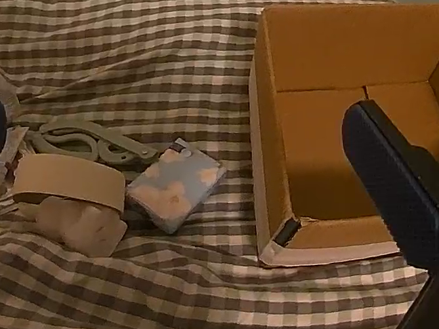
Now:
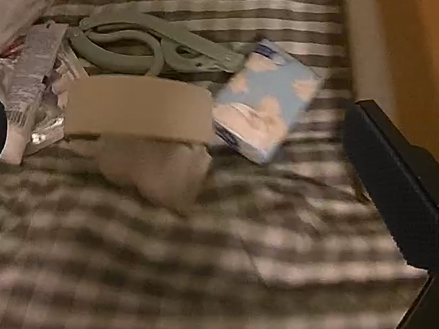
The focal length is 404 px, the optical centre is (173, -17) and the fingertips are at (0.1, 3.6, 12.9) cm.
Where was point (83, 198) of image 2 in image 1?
[20, 239]
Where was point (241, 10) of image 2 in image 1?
[165, 117]
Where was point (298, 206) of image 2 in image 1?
[193, 262]
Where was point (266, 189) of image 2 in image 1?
[169, 250]
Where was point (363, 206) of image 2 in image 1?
[264, 270]
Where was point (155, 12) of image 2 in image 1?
[97, 120]
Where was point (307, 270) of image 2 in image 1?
[192, 310]
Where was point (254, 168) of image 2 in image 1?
[165, 237]
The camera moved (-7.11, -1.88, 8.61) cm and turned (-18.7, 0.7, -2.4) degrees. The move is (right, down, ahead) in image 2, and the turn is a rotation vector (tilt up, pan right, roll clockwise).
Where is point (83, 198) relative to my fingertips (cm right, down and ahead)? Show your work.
Same point in image 1: (20, 239)
Lens distortion: too large to triangulate
Depth ≈ 18.6 cm
Right of the camera ≈ -4.7 cm
Down from the camera ≈ 11.3 cm
Offset = (right, down, depth) − fingertips = (-4.7, 11.3, 18.6) − (0.1, 3.6, 12.9) = (-4.8, 7.7, 5.7) cm
If I closed now, would that point be between the fingertips? no
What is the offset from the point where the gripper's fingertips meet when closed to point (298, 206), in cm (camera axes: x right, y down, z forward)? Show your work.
Same point in image 1: (193, 262)
Lens distortion: too large to triangulate
Depth ≈ 20.8 cm
Right of the camera ≈ 7.5 cm
Down from the camera ≈ 13.4 cm
Offset = (right, down, depth) − fingertips = (7.5, 13.4, 20.8) − (0.1, 3.6, 12.9) = (7.4, 9.8, 7.9) cm
If I closed now, would that point be between the fingertips? no
